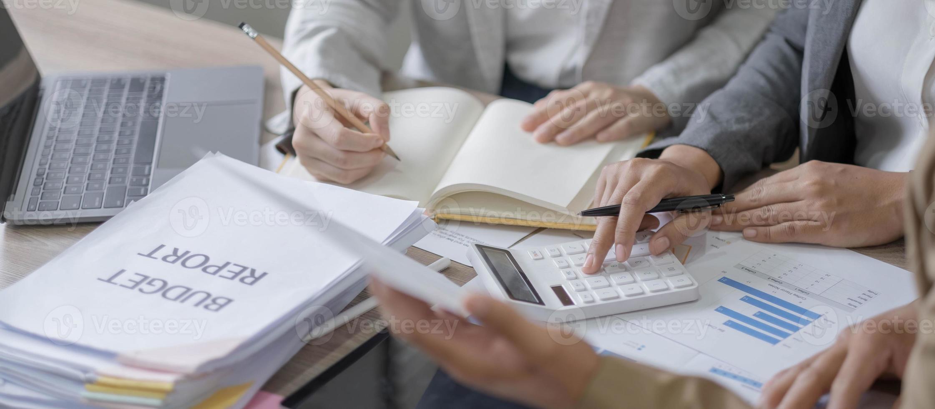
is the open notebook at <482, 163> closer than 300 mm to the camera
(Y/N)
=> N
is the white calculator at <578, 288> closer than 1000 mm to the camera
(Y/N)
=> Y
is the white paper at <822, 302> closer than 810 mm to the camera
(Y/N)
=> Y
